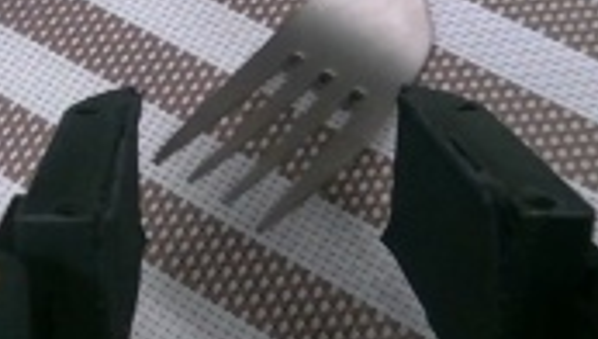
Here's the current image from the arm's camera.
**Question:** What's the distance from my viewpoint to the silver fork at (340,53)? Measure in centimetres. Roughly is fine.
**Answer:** 13cm

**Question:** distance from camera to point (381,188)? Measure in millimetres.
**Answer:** 124mm

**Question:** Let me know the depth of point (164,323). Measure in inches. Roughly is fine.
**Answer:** 5in

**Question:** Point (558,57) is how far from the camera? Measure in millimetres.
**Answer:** 134mm

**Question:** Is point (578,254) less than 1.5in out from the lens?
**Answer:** no

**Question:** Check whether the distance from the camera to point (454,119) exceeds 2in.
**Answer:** yes

